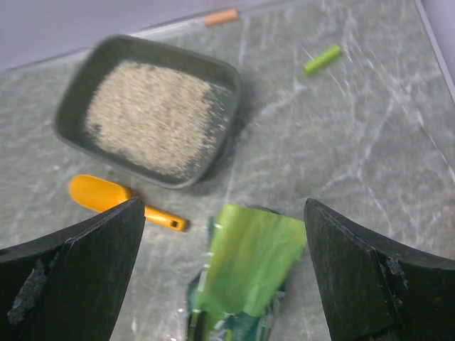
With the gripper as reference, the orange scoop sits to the left.
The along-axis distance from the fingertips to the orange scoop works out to 0.209 m.
